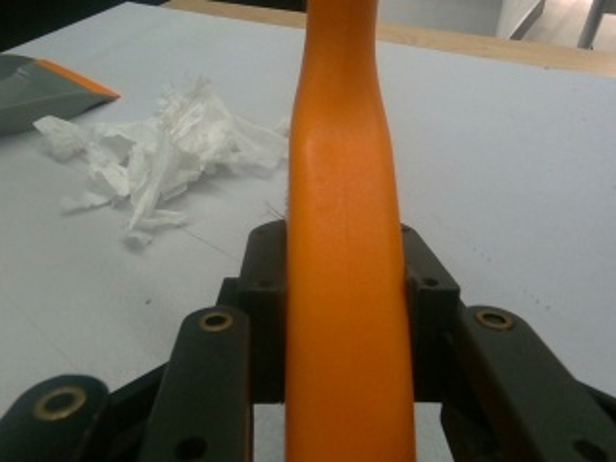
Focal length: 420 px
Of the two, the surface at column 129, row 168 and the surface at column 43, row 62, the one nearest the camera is the surface at column 129, row 168.
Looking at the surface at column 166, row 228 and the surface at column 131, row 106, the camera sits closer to the surface at column 166, row 228.
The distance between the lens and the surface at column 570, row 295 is 20 cm.
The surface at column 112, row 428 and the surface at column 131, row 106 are 38 cm apart.
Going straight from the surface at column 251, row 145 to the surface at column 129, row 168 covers 8 cm.
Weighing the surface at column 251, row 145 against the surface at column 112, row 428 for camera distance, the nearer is the surface at column 112, row 428.
